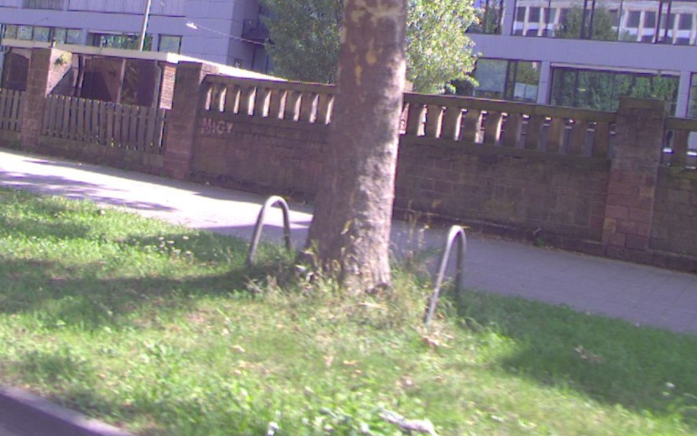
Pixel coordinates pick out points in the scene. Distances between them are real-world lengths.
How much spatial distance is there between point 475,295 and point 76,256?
3942 mm

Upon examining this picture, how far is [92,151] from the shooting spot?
756 inches

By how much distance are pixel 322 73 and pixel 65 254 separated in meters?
21.4

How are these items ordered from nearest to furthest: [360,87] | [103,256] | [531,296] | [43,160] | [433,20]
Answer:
[360,87], [103,256], [531,296], [43,160], [433,20]

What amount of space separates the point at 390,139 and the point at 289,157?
10.3 m

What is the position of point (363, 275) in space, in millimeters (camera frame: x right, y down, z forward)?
(101, 427, 6632)

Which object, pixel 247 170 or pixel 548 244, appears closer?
pixel 548 244

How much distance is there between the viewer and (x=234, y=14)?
5865cm

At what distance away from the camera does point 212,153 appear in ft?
58.4

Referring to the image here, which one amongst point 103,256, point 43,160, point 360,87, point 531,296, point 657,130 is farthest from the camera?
point 43,160

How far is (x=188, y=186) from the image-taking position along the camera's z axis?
17.0 metres

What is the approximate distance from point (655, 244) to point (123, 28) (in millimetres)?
56078

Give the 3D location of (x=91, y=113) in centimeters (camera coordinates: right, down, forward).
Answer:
(-613, -238, 1922)

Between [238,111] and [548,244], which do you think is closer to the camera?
[548,244]

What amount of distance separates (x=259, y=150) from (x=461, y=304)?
10.7 meters

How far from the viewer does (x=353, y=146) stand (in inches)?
263

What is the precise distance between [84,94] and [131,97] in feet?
5.58

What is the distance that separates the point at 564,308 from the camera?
8.48m

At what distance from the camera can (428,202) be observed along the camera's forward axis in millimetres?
15659

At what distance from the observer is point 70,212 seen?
10.6 meters

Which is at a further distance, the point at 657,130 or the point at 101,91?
the point at 101,91

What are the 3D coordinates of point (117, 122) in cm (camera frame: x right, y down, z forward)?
(-538, -213, 1885)

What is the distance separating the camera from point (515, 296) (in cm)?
920
